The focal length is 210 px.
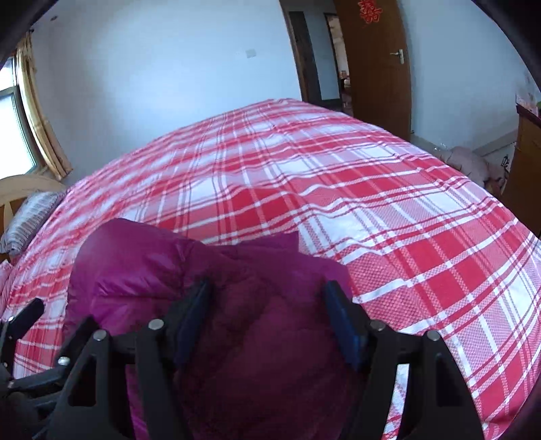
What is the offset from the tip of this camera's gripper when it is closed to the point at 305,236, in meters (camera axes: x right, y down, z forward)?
(0.042, -0.031, 0.086)

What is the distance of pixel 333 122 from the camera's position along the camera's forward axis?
0.50 meters

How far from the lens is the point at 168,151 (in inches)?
25.85

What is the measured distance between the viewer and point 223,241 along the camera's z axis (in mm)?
248

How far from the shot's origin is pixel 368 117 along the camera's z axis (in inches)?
79.25

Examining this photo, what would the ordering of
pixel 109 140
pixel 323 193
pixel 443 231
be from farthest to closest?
1. pixel 109 140
2. pixel 323 193
3. pixel 443 231

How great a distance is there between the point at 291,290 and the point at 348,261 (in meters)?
0.08

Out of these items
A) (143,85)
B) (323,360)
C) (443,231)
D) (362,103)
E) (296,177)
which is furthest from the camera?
(362,103)

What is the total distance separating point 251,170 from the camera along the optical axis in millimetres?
358

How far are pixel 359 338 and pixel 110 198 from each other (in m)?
0.66

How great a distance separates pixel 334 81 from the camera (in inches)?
121.99

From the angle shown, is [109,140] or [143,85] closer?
[143,85]

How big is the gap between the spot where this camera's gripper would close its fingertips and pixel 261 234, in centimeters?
11.5

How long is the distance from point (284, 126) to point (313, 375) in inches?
22.87

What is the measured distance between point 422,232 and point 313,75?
4.03 metres

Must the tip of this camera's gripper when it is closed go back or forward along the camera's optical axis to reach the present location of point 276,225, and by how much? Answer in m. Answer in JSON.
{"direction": "forward", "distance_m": 0.113}

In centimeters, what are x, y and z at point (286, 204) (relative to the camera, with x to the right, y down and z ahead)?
(2.8, -3.4, 26.0)

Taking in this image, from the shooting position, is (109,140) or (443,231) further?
(109,140)

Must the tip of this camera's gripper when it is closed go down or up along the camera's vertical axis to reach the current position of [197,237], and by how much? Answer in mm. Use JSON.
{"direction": "up", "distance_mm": 28}

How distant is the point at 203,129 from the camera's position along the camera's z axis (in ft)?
2.64

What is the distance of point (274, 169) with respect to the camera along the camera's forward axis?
0.34 meters

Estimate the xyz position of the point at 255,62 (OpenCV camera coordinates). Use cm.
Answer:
(-9.0, -165.6, 153.9)

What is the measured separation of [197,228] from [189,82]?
1.99 m

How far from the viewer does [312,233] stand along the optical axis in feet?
0.70

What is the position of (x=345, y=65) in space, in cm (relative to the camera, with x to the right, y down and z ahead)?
(160.2, -327.8, 290.3)

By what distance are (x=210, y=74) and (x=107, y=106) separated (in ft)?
3.68

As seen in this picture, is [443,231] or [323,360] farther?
[443,231]
